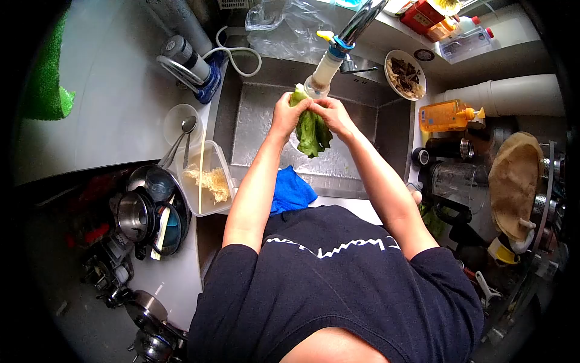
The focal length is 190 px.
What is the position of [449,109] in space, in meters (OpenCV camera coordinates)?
(0.456, -0.192, 0.391)

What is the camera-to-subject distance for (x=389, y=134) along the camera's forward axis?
2.738 ft

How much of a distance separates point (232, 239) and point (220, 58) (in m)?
0.457

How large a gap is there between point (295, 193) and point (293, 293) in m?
0.322

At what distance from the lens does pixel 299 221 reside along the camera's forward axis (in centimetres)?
37.7

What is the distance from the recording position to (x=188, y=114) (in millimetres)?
427

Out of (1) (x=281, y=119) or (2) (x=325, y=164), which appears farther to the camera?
(2) (x=325, y=164)

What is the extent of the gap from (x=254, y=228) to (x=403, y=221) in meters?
0.267

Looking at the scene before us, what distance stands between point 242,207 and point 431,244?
0.323m

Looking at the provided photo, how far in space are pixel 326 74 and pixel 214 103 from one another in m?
0.333

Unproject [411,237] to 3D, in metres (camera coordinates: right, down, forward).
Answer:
(0.184, 0.101, 0.244)

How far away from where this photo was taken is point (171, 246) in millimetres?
393

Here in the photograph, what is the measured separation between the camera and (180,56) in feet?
0.813

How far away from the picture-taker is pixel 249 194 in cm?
33.0

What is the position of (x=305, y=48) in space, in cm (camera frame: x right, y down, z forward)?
(2.5, -32.9, 40.8)

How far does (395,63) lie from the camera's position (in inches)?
18.55

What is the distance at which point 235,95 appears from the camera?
627mm

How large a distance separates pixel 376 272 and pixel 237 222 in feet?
0.761

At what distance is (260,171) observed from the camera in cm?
34.7
